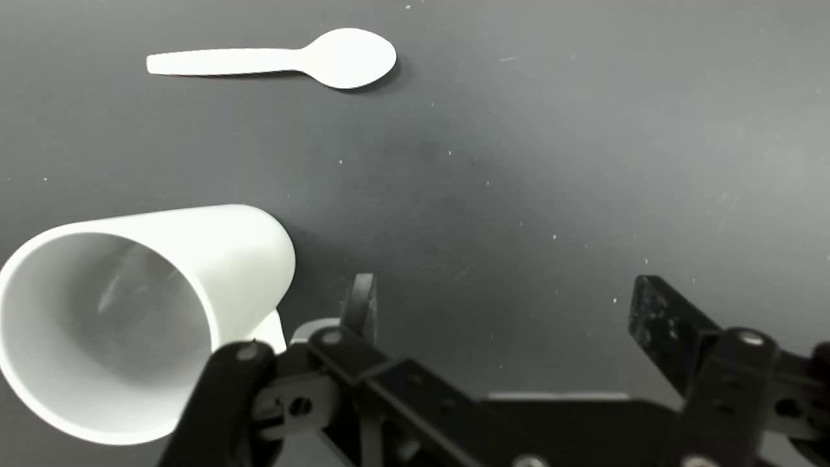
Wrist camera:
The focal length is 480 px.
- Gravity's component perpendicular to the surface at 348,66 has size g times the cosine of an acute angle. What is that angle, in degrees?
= 1
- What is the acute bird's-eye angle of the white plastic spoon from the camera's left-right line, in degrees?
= 0
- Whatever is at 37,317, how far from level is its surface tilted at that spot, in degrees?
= 86
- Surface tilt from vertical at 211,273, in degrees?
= 3
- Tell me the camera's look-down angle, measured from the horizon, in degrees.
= 79
